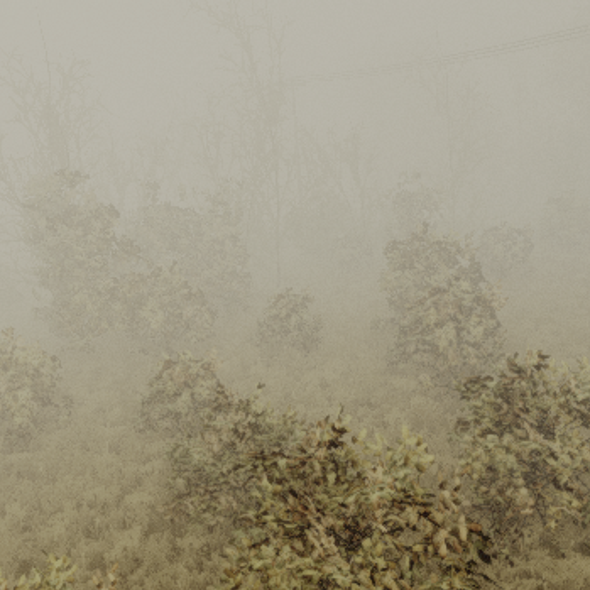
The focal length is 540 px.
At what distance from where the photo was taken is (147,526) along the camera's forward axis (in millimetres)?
9307

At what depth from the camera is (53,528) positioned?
326 inches

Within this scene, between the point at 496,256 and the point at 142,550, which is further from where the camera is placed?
the point at 496,256

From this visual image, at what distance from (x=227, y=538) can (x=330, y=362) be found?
279 inches

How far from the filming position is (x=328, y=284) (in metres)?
26.8

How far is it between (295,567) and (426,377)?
28.7ft

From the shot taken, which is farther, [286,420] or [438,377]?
[438,377]

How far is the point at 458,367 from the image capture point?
13.7m

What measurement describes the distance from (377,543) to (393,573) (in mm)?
283

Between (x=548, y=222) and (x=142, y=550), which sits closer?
(x=142, y=550)

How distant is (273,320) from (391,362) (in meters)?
4.25

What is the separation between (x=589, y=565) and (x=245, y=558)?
16.4 ft

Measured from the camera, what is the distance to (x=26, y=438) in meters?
11.8

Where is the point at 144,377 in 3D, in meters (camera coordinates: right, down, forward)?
(-4.51, 2.46, 15.53)

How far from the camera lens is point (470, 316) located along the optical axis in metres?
14.7

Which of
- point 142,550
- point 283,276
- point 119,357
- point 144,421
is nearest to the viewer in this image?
point 142,550

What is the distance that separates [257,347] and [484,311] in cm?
737

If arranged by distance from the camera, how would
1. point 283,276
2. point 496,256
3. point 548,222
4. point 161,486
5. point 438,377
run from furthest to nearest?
point 548,222
point 283,276
point 496,256
point 438,377
point 161,486

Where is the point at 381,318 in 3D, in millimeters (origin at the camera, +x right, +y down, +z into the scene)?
(2690, 786, 18328)

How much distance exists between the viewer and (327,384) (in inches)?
593

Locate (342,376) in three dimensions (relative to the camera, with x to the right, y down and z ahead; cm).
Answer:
(121, 226, 1537)
